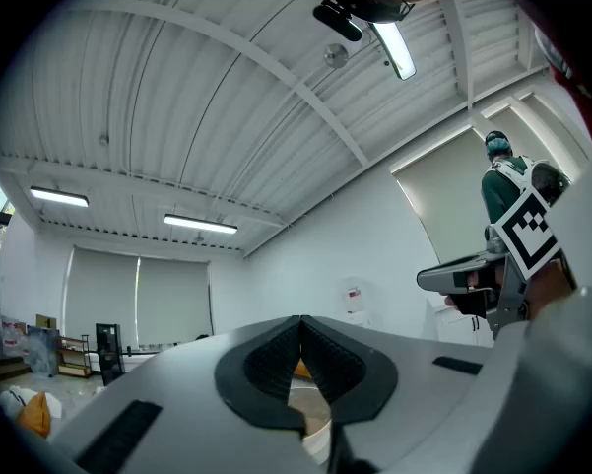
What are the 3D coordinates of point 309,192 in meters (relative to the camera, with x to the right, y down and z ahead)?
(0.241, -0.785, 2.573)

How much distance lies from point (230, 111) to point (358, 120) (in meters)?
1.407

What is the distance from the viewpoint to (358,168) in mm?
2019

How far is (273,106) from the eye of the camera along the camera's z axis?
1204 millimetres

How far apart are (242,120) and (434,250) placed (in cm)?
255.5

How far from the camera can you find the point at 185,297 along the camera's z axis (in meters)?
2.863

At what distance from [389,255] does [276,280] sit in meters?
2.285

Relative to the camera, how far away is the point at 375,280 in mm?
1793

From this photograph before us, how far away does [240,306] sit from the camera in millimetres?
3524

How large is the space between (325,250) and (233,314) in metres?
2.820

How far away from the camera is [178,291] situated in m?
2.809

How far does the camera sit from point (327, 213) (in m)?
2.523

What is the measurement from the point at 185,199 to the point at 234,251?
2.391m

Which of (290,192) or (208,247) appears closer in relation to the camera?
(290,192)

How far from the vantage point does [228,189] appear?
6.856ft

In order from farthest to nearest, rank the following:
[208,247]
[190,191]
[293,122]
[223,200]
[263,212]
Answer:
1. [208,247]
2. [263,212]
3. [223,200]
4. [190,191]
5. [293,122]

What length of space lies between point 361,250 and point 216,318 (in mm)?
3488

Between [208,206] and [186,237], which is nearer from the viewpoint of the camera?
[208,206]

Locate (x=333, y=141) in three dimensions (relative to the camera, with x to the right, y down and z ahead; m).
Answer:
(0.473, -1.228, 1.702)

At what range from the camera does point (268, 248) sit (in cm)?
352.5

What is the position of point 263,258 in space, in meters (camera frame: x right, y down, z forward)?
(-0.800, 0.533, 3.602)

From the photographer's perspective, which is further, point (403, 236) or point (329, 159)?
point (329, 159)

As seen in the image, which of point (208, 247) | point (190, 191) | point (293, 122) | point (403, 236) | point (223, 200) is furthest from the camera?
point (208, 247)
